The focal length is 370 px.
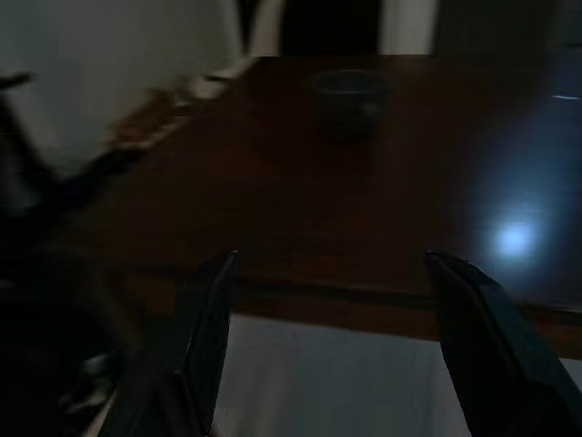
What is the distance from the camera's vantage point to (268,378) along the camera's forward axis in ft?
3.034

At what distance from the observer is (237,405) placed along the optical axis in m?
0.872

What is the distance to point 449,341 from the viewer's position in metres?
0.090

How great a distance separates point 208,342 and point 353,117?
0.385 m

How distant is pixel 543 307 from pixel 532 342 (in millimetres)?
207

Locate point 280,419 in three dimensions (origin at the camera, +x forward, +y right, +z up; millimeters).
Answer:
(837, -24, -466)

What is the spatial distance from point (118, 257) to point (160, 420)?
271 millimetres

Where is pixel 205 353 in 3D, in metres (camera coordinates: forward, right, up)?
(0.073, -0.017, -0.028)

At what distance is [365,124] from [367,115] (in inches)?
0.45

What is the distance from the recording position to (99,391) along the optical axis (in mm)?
863

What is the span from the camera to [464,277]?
8.7 centimetres

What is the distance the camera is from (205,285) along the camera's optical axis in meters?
0.086

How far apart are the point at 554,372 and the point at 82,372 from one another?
42.33 inches

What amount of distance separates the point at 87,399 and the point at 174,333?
987mm

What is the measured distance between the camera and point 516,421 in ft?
0.229

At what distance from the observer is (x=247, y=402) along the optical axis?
0.874m

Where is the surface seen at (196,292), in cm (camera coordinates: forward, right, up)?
(8.3, -2.1, -1.8)

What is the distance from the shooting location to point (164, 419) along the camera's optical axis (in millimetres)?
67
